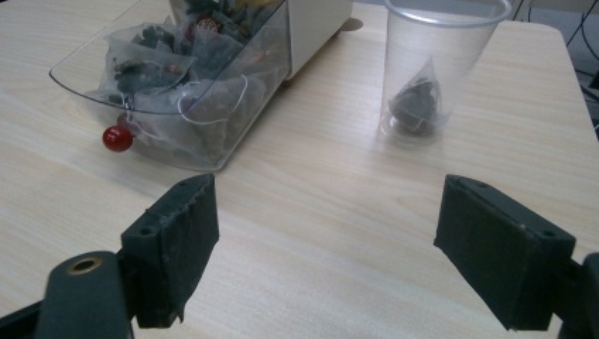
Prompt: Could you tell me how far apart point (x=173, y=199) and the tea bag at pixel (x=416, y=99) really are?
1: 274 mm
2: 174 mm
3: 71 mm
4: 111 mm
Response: 2

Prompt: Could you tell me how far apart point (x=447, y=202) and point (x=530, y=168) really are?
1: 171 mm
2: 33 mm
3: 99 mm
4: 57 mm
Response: 1

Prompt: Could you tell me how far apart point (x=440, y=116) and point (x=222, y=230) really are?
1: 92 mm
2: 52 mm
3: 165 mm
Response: 3

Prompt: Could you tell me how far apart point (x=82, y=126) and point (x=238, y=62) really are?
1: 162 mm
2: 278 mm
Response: 1

